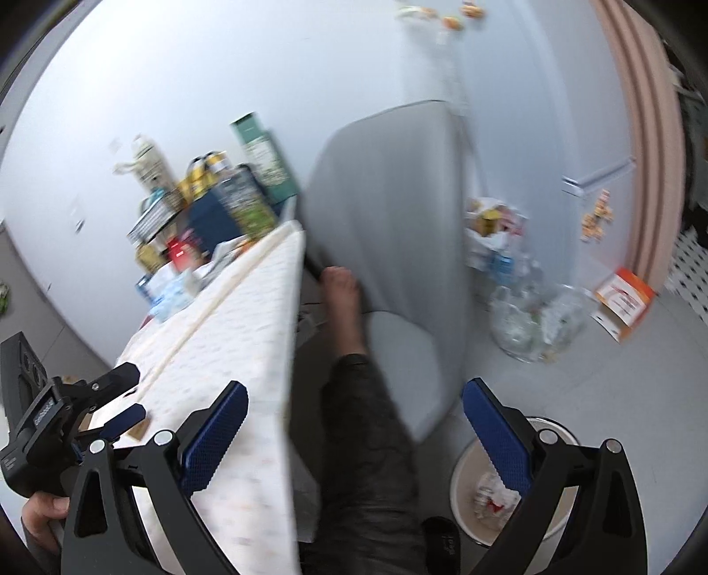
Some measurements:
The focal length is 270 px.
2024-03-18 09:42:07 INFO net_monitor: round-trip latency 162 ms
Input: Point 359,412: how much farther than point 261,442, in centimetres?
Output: Approximately 21.6 centimeters
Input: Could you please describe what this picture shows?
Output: A tilted wide-angle view from a gripper shows a person's leg with a bare foot resting on a grey chair, beside a cluttered table and above a floor with bags and a bin.
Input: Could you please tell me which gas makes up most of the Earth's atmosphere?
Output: Nitrogen
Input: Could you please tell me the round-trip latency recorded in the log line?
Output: 162 ms
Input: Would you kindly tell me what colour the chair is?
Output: The chair is grey.
